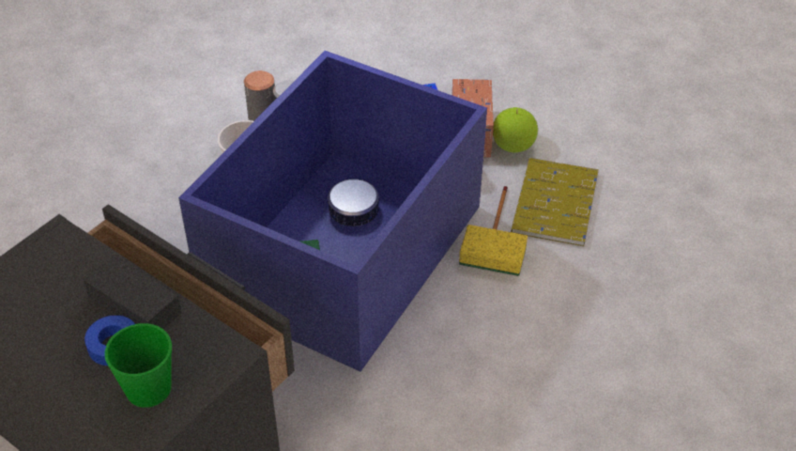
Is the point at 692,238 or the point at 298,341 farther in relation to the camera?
the point at 692,238

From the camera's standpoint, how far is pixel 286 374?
1.488 meters

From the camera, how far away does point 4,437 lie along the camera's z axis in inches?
62.58

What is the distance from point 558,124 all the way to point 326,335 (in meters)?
0.671

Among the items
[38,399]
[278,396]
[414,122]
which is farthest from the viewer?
[414,122]

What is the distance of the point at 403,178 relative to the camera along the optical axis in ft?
6.408

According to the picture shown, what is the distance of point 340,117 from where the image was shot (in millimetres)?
1933

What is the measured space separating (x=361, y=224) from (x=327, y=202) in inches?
3.34

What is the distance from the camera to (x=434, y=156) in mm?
1876

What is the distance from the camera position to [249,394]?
1.376 m

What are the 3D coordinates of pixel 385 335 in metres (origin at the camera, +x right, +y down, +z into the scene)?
(-0.019, 0.169, 1.718)

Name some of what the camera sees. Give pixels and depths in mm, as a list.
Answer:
- can [353, 203]: 1870 mm
- sponge [493, 250]: 1805 mm

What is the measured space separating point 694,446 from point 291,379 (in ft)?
1.931

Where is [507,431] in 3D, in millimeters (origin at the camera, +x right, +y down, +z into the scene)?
(156, 294, 1604)

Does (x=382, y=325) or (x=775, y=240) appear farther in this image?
(x=775, y=240)

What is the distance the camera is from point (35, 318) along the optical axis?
4.582 ft

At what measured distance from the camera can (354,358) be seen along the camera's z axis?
1.660 m

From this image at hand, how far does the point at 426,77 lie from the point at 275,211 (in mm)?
462
